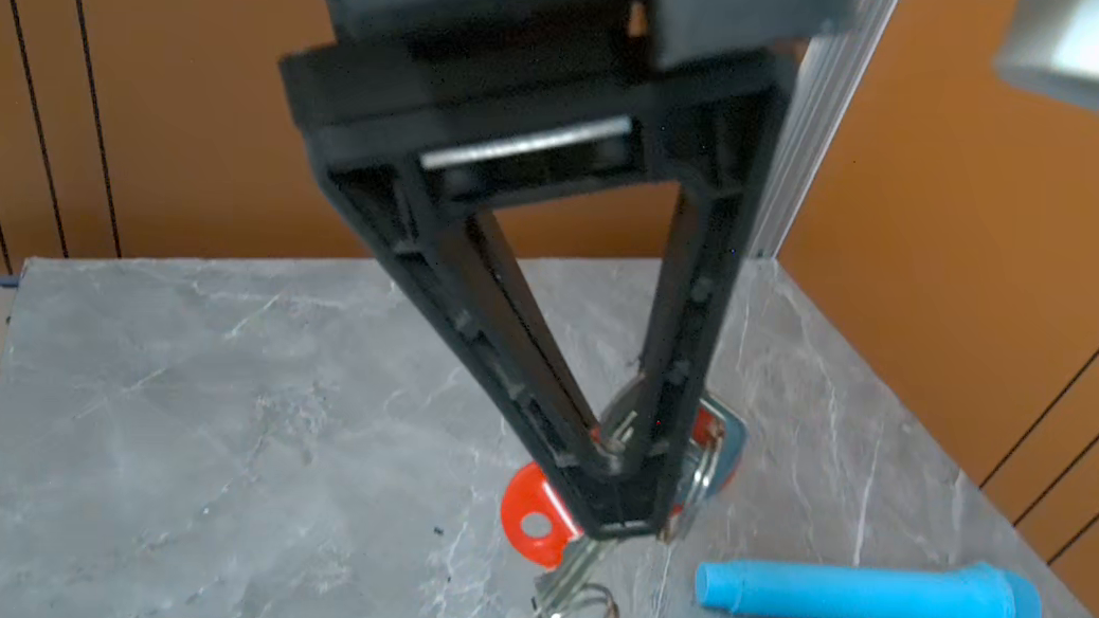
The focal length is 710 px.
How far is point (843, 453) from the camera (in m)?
0.598
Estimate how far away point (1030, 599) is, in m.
0.468
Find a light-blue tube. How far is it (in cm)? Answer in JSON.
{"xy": [983, 602], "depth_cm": 46.0}
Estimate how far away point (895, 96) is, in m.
0.667
